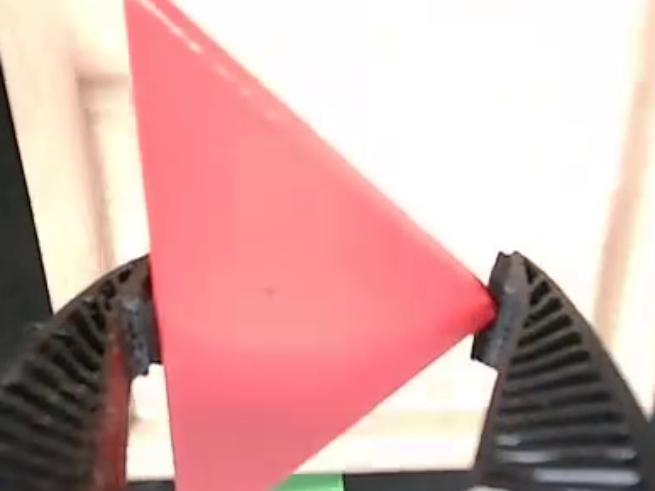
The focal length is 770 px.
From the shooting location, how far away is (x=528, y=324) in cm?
10.9

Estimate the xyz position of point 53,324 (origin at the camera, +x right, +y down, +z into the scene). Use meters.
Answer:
(-0.038, 0.011, 0.105)

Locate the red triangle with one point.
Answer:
(264, 275)

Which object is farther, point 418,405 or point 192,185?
point 418,405

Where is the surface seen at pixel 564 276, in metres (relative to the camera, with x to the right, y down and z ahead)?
(0.052, 0.007, 0.176)

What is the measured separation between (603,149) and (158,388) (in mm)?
108

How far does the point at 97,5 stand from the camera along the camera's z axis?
5.14 inches

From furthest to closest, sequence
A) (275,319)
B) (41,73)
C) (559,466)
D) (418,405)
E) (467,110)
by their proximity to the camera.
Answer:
(418,405)
(467,110)
(41,73)
(275,319)
(559,466)

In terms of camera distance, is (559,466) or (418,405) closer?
(559,466)

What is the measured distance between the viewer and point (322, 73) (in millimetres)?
145

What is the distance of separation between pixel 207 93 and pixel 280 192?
0.017m

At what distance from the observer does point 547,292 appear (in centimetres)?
11.6

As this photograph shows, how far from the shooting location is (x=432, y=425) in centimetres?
18.8

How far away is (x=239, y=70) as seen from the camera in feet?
0.308

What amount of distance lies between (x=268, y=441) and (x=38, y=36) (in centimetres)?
8.0

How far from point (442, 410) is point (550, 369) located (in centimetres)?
8.9

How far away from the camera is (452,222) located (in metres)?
0.166

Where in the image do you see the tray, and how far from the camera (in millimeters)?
[19, 88], 133 millimeters

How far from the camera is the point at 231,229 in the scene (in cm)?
10.5
